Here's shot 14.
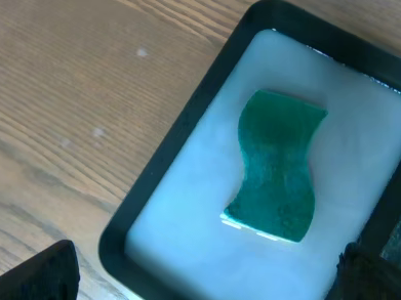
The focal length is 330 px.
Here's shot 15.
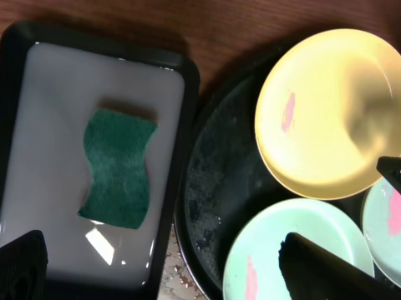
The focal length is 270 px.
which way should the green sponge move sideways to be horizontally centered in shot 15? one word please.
right

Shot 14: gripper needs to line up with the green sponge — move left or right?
right

